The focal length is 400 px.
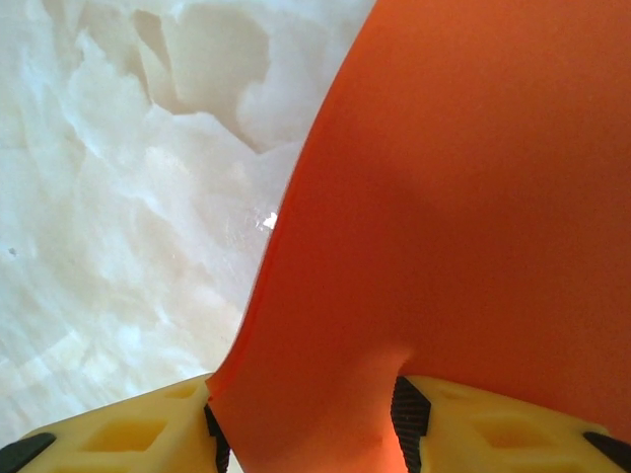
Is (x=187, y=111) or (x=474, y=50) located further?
(x=187, y=111)

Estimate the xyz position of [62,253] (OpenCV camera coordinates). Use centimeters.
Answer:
(-9.2, 0.6, 14.5)

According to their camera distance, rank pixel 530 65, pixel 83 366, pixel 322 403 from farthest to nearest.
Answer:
pixel 83 366 → pixel 322 403 → pixel 530 65

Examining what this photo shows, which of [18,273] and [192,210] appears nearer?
[192,210]

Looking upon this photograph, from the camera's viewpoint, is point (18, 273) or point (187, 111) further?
point (18, 273)

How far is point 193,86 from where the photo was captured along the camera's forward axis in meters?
0.094

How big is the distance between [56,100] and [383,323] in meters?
0.116

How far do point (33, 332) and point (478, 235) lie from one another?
0.192 metres

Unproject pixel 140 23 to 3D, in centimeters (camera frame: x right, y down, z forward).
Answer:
(-4.2, -5.1, 9.6)

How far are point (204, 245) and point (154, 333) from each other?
0.045 metres

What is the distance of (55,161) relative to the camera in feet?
0.425

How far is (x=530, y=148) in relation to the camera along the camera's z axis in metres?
0.063

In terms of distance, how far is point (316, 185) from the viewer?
0.077m

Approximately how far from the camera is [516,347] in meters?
0.072

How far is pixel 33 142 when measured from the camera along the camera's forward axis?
0.433 feet

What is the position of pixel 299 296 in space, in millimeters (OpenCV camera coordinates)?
(-3, 12, 83)

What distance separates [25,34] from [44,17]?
0.011 meters

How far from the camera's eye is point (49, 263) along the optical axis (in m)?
0.152

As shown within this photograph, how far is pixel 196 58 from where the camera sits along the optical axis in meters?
0.091

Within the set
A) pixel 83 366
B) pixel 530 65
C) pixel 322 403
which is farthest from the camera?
pixel 83 366

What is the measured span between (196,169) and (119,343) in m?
0.082

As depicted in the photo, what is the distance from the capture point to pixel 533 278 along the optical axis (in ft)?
0.223
